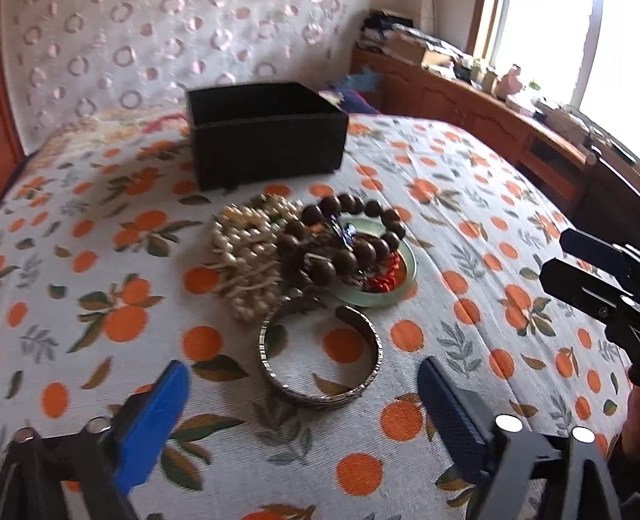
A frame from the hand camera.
Q1. distance camera the open black box
Write "can't see it" for anything that's not in the picture.
A1. about 21.1 centimeters

Q2. distance camera the spot at pixel x=545, y=134
A2. about 93.1 centimeters

Q3. Nearer to camera: the spot at pixel x=318, y=517, or the spot at pixel x=367, y=253?
A3. the spot at pixel x=318, y=517

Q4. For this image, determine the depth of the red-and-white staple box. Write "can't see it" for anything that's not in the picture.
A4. can't see it

